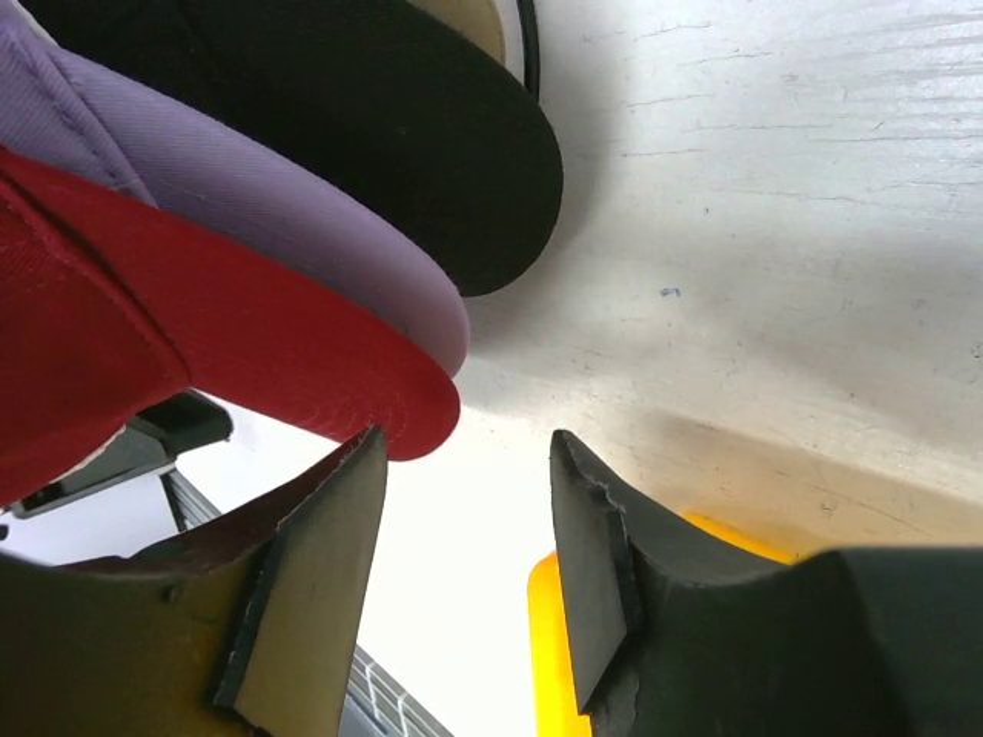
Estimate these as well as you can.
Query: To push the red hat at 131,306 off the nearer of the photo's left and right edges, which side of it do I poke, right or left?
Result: Right.
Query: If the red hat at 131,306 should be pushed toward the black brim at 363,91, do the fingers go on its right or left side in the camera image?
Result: Left.
